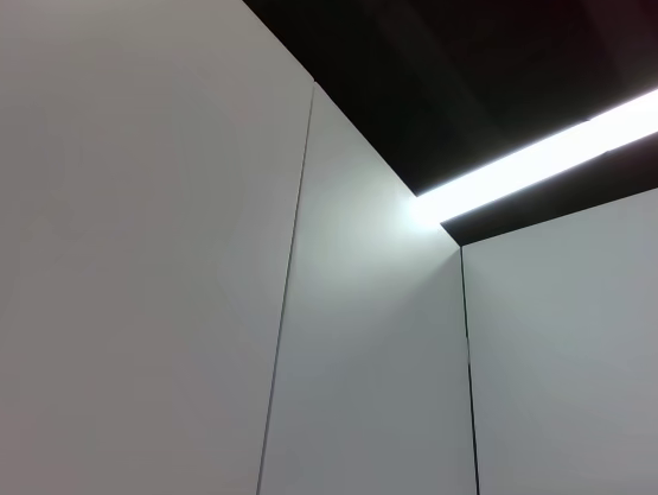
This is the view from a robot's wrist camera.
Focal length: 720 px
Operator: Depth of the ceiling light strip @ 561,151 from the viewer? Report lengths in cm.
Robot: 280.4 cm from the camera.
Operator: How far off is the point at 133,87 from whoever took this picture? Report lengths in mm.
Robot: It's roughly 605 mm from the lens.
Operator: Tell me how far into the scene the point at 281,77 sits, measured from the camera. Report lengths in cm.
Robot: About 84.6 cm from the camera.
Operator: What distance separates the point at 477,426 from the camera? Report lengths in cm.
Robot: Maybe 102.9 cm.
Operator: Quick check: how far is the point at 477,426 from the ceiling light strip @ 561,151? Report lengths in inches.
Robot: About 78.7 in apart.
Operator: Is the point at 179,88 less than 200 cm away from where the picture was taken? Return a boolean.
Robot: true
